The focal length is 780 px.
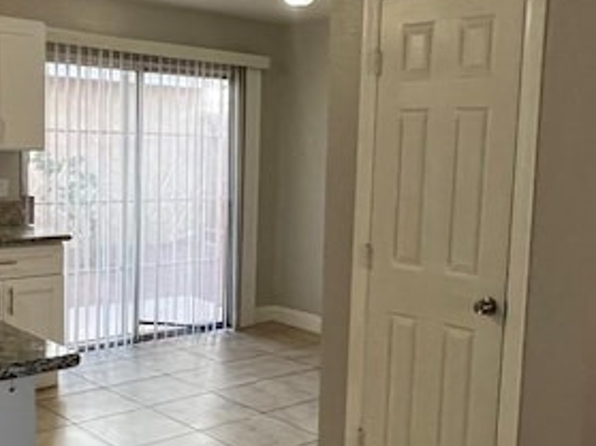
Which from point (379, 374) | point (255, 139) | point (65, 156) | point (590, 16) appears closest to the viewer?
point (590, 16)

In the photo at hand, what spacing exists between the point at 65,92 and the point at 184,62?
1.04 metres

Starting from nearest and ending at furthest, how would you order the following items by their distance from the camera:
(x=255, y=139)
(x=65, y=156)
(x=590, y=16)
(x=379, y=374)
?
(x=590, y=16) → (x=379, y=374) → (x=65, y=156) → (x=255, y=139)

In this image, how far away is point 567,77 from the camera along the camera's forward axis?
2.61 m

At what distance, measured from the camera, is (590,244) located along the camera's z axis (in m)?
2.61

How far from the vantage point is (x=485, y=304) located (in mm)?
2832

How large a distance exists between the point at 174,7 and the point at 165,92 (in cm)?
62

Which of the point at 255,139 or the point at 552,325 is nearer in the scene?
the point at 552,325

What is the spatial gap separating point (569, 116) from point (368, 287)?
3.37ft

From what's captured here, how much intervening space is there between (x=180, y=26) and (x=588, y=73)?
150 inches

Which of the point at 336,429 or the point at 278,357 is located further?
the point at 278,357

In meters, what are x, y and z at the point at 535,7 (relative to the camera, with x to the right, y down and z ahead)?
(0.77, -0.71, 2.66)

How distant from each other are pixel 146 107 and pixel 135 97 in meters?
0.12

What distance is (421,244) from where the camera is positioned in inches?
119

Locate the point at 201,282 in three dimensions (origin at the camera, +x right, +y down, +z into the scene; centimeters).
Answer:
(-77, 48, 615)

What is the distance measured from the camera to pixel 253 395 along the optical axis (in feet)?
15.2

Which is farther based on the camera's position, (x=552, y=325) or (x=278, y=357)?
(x=278, y=357)

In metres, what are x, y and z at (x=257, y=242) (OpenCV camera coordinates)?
(-0.35, 0.16, 6.46)

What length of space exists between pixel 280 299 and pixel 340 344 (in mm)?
3341

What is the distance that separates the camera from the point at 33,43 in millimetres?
4564

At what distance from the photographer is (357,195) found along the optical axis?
3.21m

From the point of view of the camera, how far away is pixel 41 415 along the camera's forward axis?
411cm

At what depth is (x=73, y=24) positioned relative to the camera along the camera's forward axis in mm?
5121
